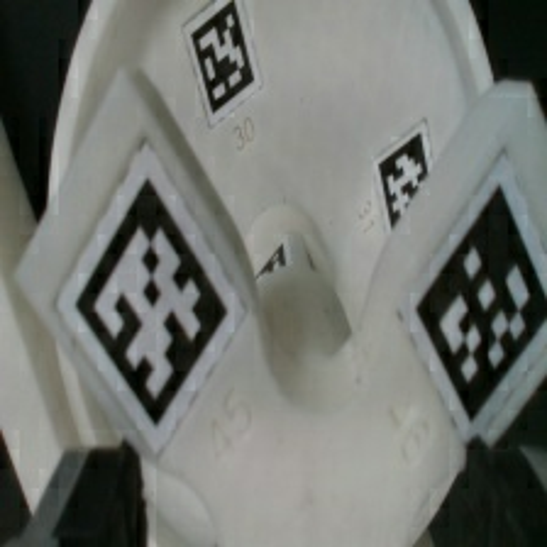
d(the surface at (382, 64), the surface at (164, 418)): 13 centimeters
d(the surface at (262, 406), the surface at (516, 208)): 5 centimeters
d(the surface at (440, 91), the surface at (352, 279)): 6 centimeters
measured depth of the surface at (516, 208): 7 centimeters
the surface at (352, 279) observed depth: 18 centimeters
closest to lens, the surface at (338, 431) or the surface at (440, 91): the surface at (338, 431)
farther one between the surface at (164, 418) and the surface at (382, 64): the surface at (382, 64)
